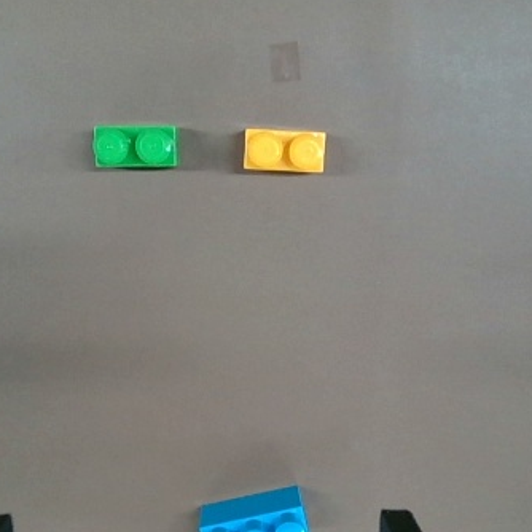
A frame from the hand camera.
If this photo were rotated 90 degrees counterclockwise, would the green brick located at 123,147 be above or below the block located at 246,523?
Below

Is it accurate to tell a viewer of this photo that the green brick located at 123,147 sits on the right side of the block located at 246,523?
No

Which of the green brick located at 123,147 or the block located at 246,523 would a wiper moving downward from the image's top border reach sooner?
The green brick

